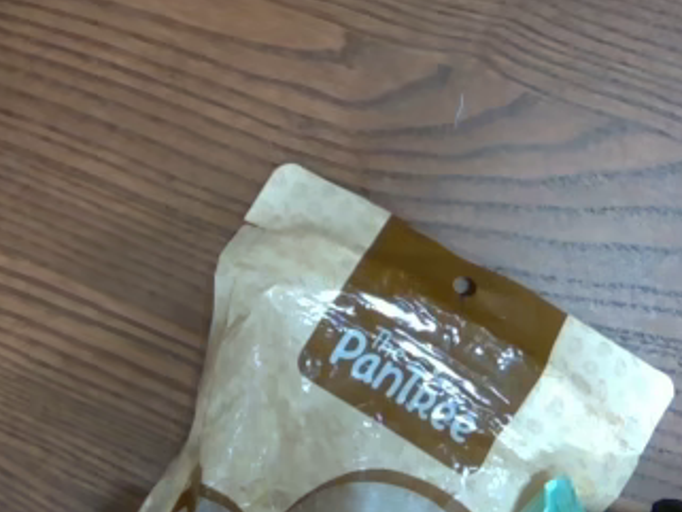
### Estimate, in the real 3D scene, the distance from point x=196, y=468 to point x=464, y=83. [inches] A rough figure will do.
approximately 6 inches

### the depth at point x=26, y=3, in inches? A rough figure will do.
approximately 10 inches

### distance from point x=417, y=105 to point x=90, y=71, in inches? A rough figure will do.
approximately 5 inches

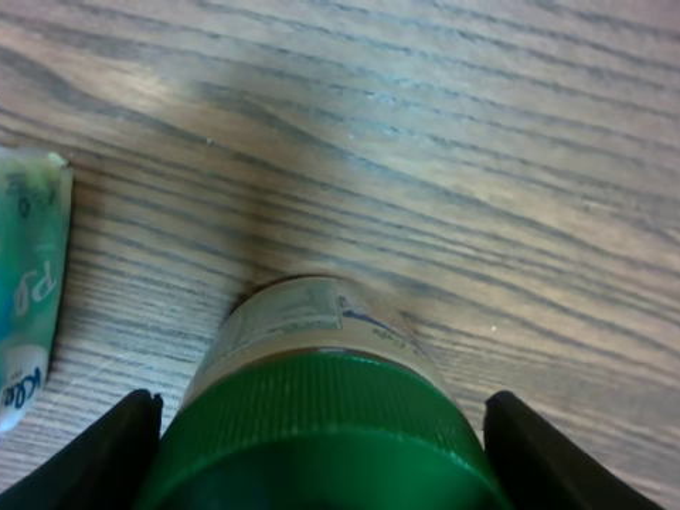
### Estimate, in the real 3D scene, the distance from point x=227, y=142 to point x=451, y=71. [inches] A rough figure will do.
approximately 3 inches

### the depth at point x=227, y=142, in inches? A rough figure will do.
approximately 5 inches

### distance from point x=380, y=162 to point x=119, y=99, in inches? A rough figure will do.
approximately 3 inches

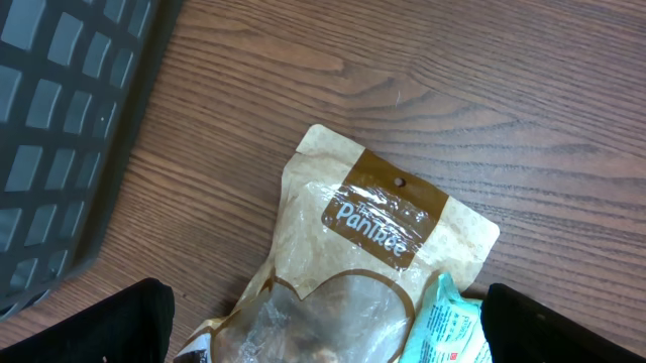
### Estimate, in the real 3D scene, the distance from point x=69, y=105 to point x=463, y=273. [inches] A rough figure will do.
approximately 11 inches

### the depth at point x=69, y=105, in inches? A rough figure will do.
approximately 7 inches

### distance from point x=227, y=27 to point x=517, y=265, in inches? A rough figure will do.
approximately 11 inches

